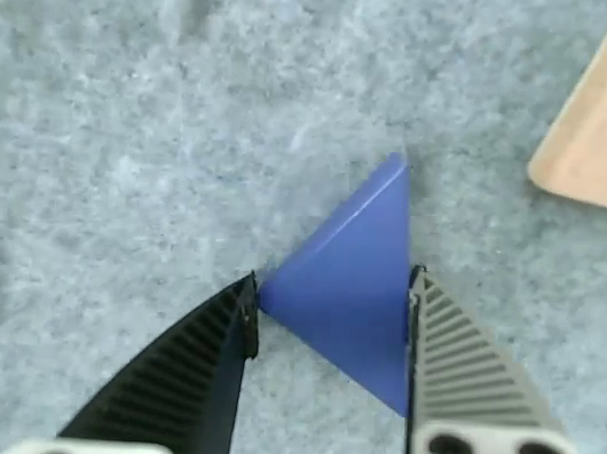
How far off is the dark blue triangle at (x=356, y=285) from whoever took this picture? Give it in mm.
117
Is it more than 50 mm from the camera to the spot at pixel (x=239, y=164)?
Yep
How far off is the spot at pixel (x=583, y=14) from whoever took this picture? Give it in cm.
9.8
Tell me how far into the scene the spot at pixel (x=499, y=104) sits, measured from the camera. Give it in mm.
106
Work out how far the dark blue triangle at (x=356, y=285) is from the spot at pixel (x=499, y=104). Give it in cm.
4.9
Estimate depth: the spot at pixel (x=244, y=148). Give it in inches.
4.1
